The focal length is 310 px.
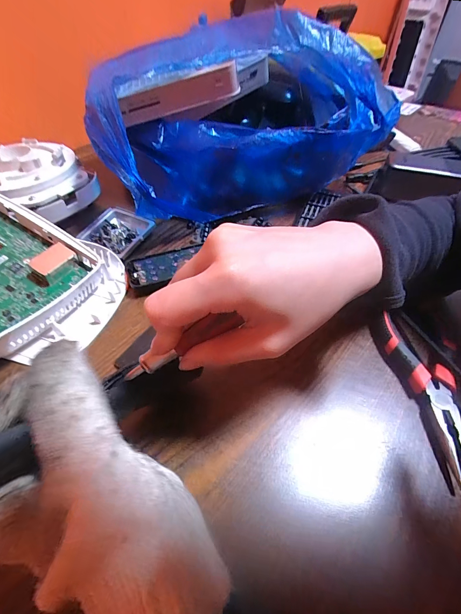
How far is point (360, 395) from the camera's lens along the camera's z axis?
259 mm

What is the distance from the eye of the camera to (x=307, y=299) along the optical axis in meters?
0.152

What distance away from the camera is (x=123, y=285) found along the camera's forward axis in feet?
1.031

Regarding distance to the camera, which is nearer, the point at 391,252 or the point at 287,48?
the point at 391,252

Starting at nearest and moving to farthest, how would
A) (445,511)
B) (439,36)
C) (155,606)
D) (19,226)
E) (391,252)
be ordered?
1. (155,606)
2. (391,252)
3. (445,511)
4. (19,226)
5. (439,36)

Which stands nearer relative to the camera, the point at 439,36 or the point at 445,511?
the point at 445,511

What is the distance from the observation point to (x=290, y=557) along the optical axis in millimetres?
177

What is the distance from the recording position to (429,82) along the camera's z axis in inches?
44.58

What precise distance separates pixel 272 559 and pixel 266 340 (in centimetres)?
13.0

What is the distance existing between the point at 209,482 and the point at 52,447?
0.114m

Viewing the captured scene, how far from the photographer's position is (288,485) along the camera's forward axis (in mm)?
204

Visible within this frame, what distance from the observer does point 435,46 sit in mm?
1042

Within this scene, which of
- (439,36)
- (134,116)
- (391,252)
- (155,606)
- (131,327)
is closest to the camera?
(155,606)

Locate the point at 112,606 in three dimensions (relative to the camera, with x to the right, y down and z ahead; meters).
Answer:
(-0.043, 0.110, 0.113)

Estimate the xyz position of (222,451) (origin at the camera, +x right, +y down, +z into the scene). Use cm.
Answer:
(-0.5, 10.2, 21.6)

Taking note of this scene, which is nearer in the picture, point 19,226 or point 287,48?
point 19,226

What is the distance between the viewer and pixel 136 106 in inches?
13.50

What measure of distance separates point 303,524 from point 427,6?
1438 mm

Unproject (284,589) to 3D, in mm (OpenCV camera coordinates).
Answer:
(30, 154, 168)

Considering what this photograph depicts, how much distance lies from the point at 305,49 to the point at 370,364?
14.95 inches

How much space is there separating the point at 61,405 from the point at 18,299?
19.5 cm

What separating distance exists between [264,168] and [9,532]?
394 mm

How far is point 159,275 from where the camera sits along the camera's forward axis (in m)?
0.314
